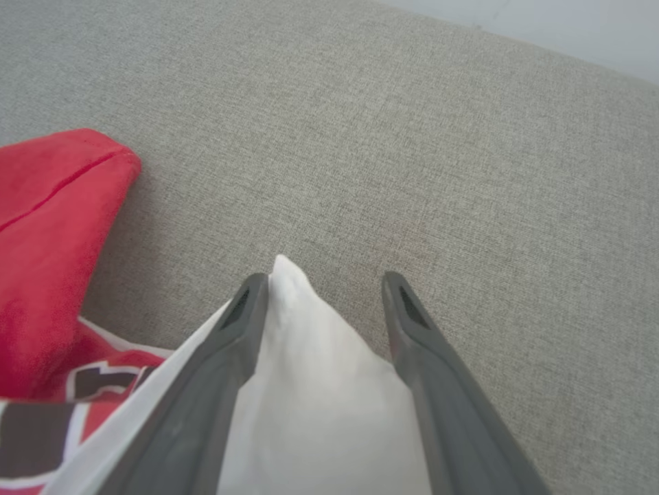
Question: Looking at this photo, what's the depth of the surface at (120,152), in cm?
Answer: 15.4

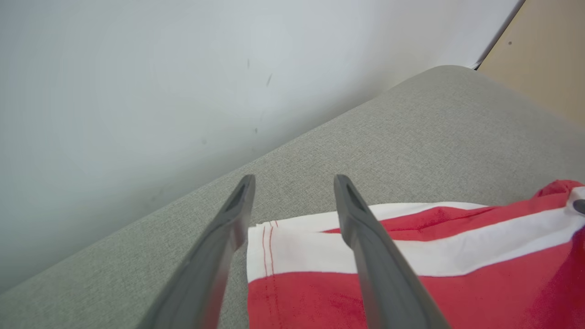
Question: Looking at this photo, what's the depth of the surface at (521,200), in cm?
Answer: 21.0

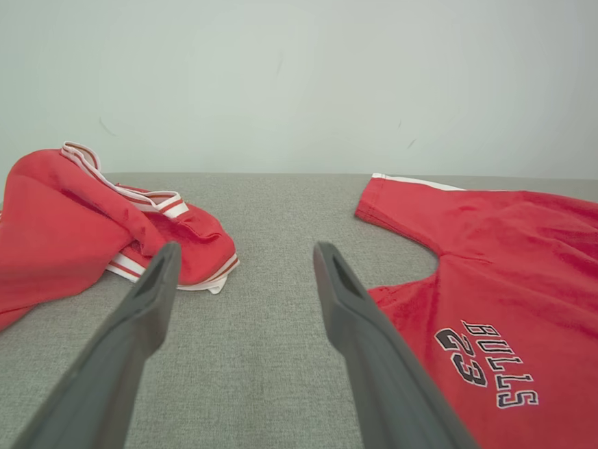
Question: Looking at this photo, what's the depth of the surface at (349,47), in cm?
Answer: 55.5

